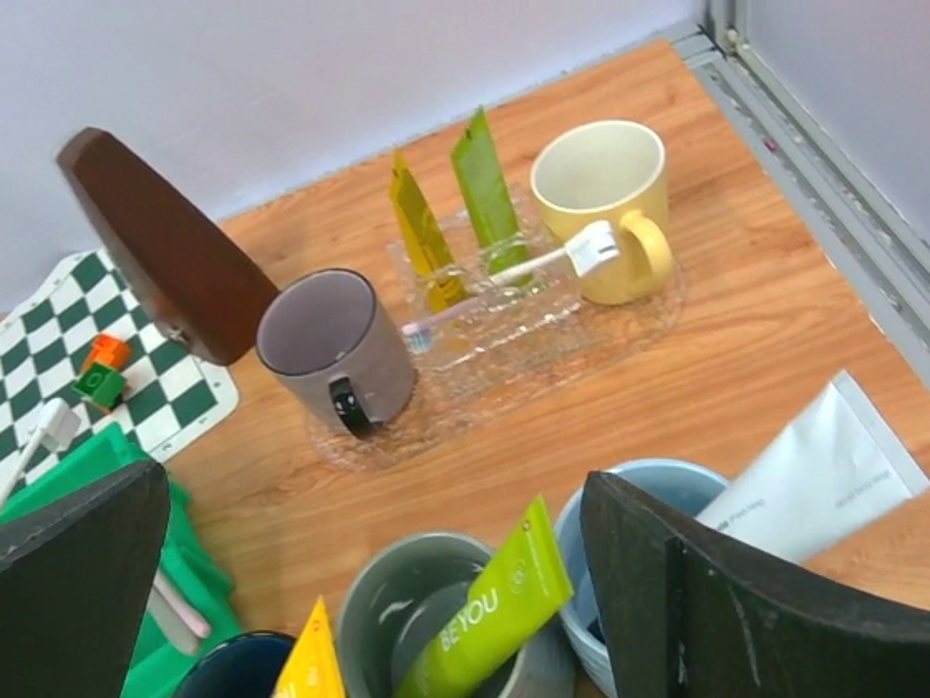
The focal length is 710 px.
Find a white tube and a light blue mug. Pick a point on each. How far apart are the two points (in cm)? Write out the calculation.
White tube: at (833, 476), depth ≈ 23.9 cm
Light blue mug: at (687, 484), depth ≈ 30.8 cm
Gap across the image ≈ 2.4 cm
Depth gap = 30.8 - 23.9 = 6.9 cm
Straight-line distance = √(gap across the image² + depth gap²) = √(2.4² + 6.9²) = 7.3 cm
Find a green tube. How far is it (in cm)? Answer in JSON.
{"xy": [521, 589], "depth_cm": 27.7}
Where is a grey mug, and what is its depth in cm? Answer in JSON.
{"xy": [413, 581], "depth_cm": 35.5}
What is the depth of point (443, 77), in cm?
67.9
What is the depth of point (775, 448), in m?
0.26
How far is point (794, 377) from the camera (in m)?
0.43
